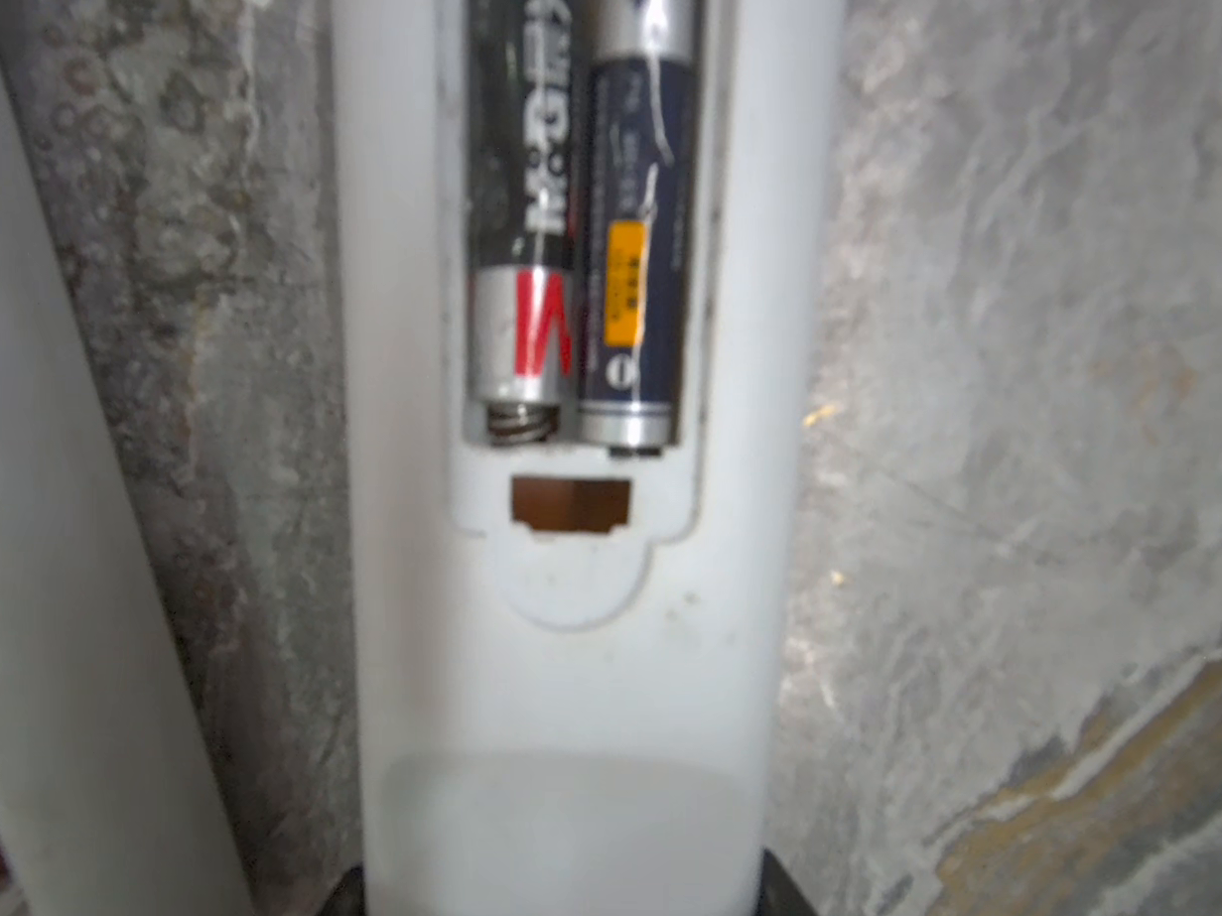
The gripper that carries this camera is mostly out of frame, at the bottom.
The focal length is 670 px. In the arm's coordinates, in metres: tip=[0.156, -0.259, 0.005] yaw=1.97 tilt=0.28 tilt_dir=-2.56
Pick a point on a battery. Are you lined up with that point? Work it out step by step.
Battery: pixel (510, 121)
Where the gripper would land: (548, 902)
Gap right in the picture: about -0.003 m
Gap up in the picture: about 0.089 m
Picture right, in the arm's axes = (cos(yaw), sin(yaw)) = (cos(1.97), sin(1.97)) = (-0.389, 0.921)
Picture up, in the arm's axes = (-sin(yaw), cos(yaw)) = (-0.921, -0.389)
Move = gap right * picture right + gap up * picture up = -0.003 * (-0.389, 0.921) + 0.089 * (-0.921, -0.389) = (-0.081, -0.037) m
Goal = tip + move = (0.156, -0.259) + (-0.081, -0.037) = (0.075, -0.296) m
Distance to move = sqrt((-0.081)^2 + (-0.037)^2) = 0.089 m
Lined up (within 0.02 m)? 0.089 >= 0.02, so no
